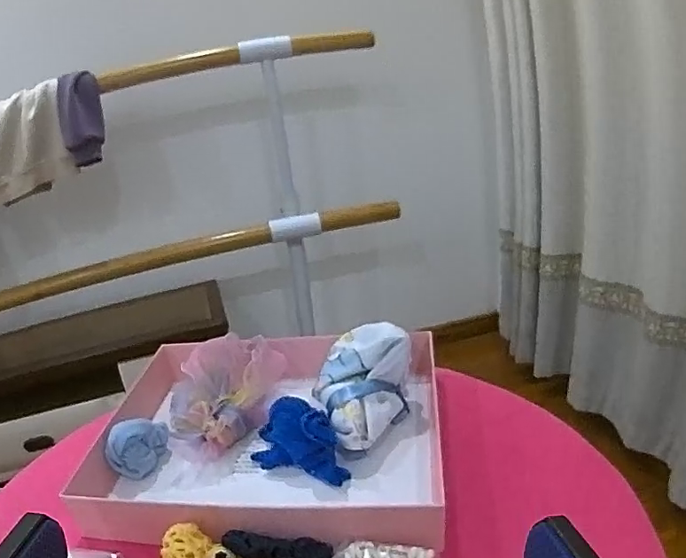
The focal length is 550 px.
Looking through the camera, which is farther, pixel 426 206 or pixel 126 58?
pixel 426 206

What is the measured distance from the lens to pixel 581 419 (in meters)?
1.455

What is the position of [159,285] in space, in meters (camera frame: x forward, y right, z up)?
(1.601, -0.555, -0.010)

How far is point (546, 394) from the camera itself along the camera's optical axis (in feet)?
5.275

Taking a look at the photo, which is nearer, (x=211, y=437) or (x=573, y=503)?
(x=573, y=503)

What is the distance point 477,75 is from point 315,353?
142.5 cm

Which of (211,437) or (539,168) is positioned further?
(539,168)

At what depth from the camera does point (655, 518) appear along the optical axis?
107.3 cm

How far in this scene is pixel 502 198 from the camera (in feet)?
5.528

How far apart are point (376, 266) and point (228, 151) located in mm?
610

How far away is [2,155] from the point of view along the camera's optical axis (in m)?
1.060

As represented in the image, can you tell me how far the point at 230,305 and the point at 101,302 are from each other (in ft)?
1.330

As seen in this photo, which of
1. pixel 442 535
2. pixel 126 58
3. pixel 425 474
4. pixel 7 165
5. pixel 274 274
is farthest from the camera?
pixel 274 274

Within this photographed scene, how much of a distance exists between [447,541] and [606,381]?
1219mm

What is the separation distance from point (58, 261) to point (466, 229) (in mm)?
1315

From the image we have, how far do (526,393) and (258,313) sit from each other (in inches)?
35.01

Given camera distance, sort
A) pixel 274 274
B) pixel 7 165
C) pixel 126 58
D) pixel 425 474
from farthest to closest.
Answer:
1. pixel 274 274
2. pixel 126 58
3. pixel 7 165
4. pixel 425 474

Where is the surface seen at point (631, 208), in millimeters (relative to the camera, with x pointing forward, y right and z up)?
(1180, 689, 189)

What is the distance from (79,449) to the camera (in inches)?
18.15

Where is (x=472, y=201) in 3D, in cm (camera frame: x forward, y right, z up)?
(181.6, 43.9, 26.8)

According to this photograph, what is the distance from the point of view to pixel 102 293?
154.1 cm

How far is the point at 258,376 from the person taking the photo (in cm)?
47.0

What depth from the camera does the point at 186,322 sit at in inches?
54.47
